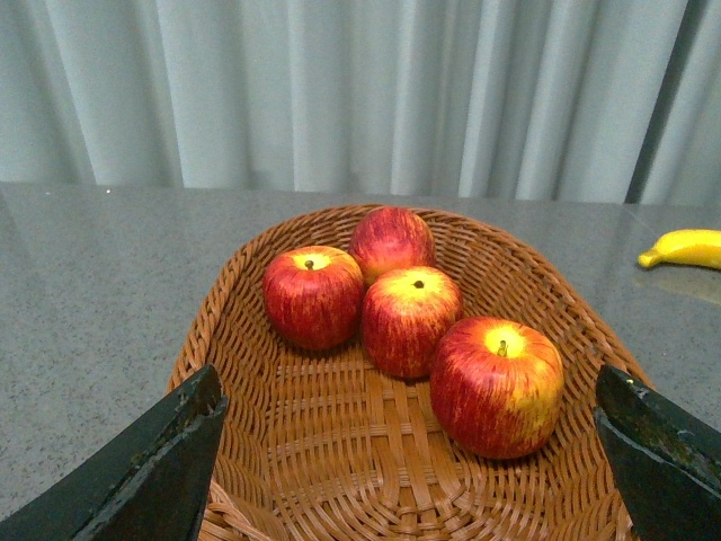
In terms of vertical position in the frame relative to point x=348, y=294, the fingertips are further down.
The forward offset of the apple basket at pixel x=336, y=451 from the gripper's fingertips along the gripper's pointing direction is 9.0 centimeters.
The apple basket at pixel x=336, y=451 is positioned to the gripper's left.
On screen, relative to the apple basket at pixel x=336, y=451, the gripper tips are higher.
